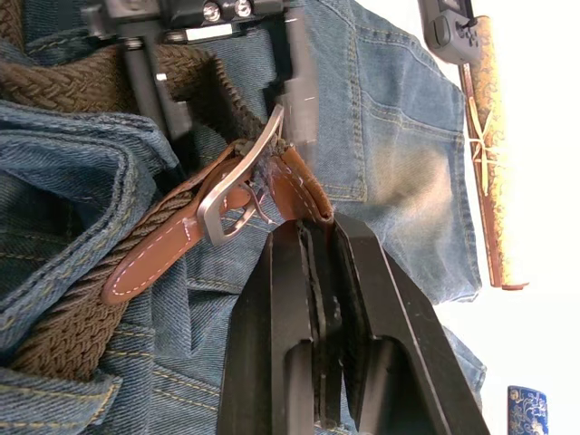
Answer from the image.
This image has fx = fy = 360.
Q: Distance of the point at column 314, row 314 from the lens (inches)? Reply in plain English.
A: From where the picture was taken, the point at column 314, row 314 is about 2.5 in away.
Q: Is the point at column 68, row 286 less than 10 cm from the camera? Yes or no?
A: yes
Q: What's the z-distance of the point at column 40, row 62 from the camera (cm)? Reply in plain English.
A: Looking through the camera, the point at column 40, row 62 is about 12.5 cm away.
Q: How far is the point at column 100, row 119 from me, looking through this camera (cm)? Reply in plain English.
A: The point at column 100, row 119 is at a depth of 8.8 cm.
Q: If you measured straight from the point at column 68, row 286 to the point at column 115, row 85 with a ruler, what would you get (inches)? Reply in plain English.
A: The Euclidean distance from the point at column 68, row 286 to the point at column 115, row 85 measures 2.9 in.
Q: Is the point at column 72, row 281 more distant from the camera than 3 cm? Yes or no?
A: yes
